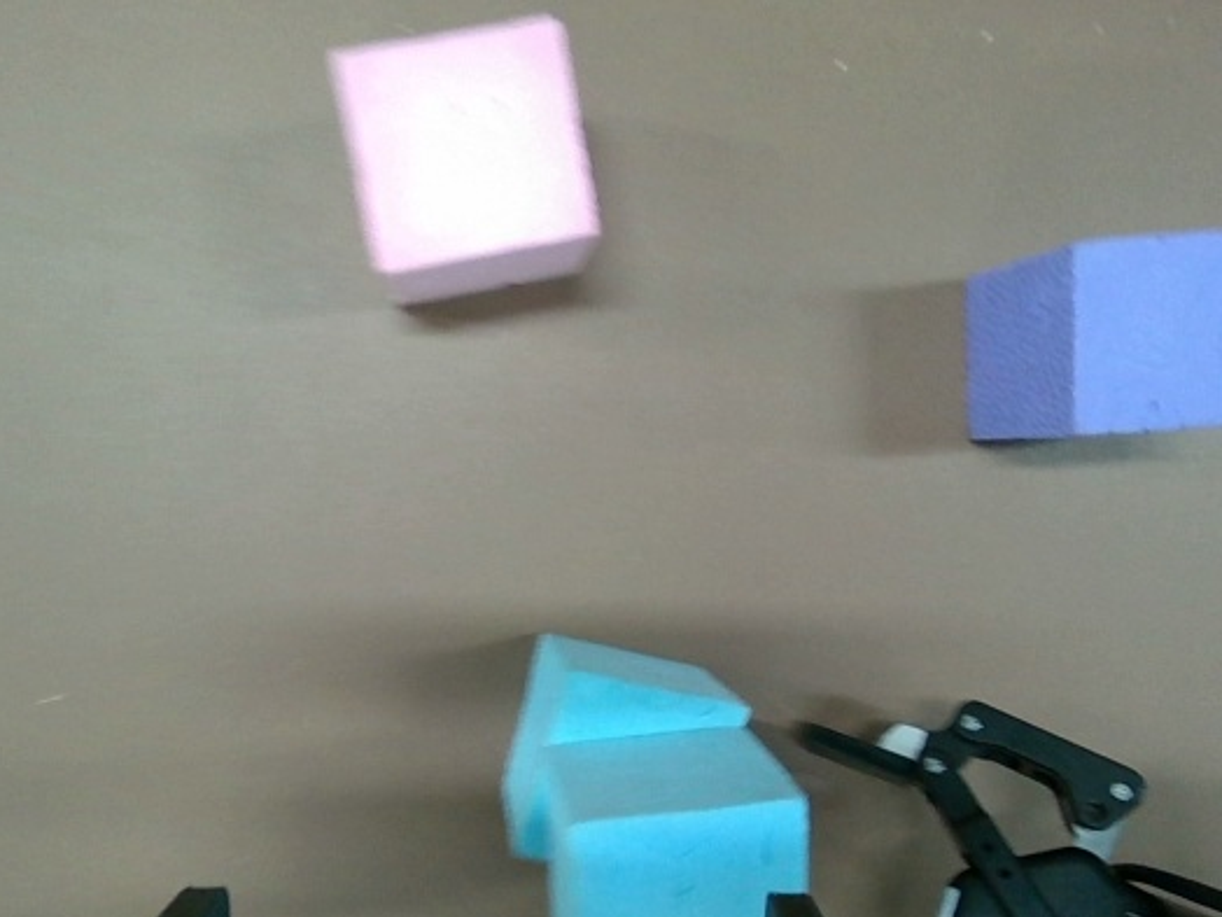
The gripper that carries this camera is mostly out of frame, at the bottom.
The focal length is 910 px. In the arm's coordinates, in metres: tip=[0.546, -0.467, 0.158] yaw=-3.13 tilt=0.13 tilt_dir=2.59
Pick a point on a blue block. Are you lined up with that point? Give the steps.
Blue block: pixel (1122, 332)
Spot straight below the gripper: (478, 674)
Gap right in the picture ≈ 0.193 m
Gap up in the picture ≈ 0.112 m
Picture right, in the arm's axes = (cos(yaw), sin(yaw)) = (cos(-3.13), sin(-3.13)) = (-1.000, -0.012)
Picture up, in the arm's axes = (-sin(yaw), cos(yaw)) = (0.012, -1.000)
Move = gap right × picture right + gap up × picture up = 0.193 × (-1.000, -0.012) + 0.112 × (0.012, -1.000) = (-0.192, -0.114) m
Goal = tip + move = (0.546, -0.467) + (-0.192, -0.114) = (0.354, -0.581) m
Length of the move = √((-0.192)² + (-0.114)²) = 0.223 m
Lined up (within 0.02 m)? 0.223 ≥ 0.02, so no
